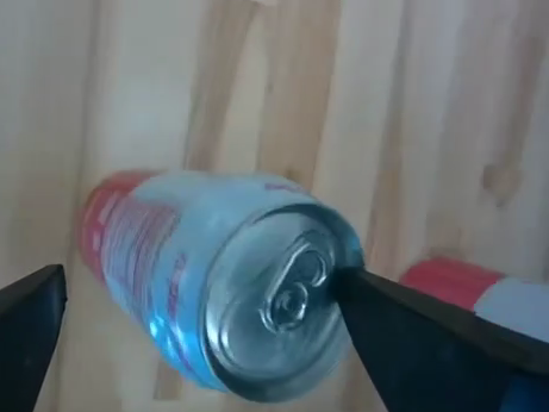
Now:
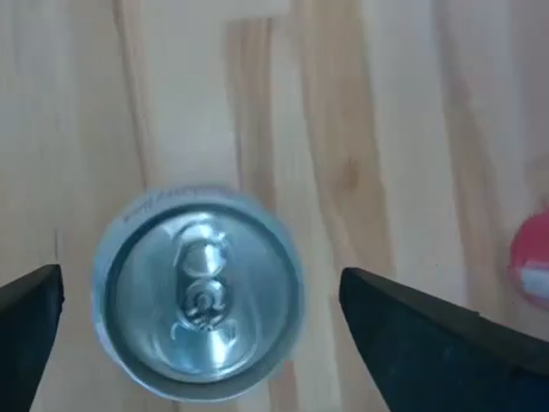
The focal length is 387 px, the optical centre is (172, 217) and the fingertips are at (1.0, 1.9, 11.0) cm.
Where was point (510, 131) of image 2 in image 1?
[426, 182]
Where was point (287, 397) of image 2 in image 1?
[171, 382]
